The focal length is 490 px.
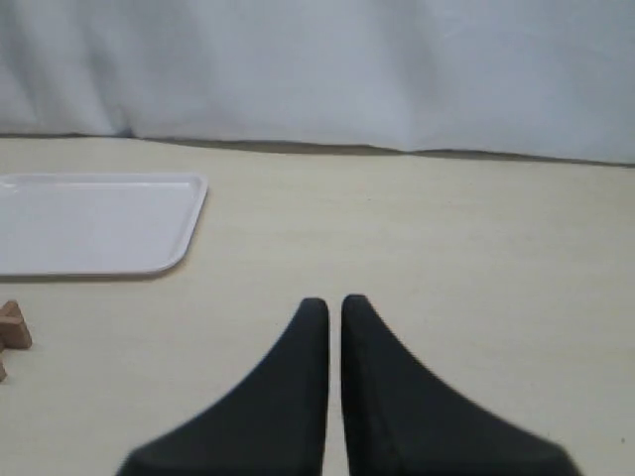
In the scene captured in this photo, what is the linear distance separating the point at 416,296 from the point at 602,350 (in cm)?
14.7

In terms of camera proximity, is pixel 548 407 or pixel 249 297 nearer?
pixel 548 407

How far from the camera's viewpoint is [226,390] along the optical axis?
34.6 centimetres

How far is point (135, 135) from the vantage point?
0.727 m

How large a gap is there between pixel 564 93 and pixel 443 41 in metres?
0.162

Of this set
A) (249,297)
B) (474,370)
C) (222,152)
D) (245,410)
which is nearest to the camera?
(245,410)

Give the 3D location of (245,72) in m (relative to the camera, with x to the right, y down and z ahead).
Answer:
(-0.094, -0.193, 0.650)

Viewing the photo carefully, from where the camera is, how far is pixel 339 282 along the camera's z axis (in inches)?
17.70

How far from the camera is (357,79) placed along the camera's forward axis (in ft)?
2.077

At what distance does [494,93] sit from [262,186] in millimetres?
309

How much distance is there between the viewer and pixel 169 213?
1.791ft

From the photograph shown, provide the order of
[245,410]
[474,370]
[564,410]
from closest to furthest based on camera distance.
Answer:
[245,410] → [564,410] → [474,370]

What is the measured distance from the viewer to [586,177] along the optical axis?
642 millimetres

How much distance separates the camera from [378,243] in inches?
19.79

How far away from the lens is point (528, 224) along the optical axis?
539 mm

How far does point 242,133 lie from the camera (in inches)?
27.41

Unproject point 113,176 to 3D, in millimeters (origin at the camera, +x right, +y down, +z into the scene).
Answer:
(-249, -52, 604)

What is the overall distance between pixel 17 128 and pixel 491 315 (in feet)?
2.297

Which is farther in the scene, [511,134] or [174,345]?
[511,134]

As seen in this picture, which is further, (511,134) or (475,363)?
(511,134)

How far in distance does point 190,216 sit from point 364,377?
0.475 meters

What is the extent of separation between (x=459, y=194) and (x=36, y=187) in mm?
509

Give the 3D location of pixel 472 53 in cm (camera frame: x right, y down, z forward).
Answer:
(18.6, -19.7, 58.7)
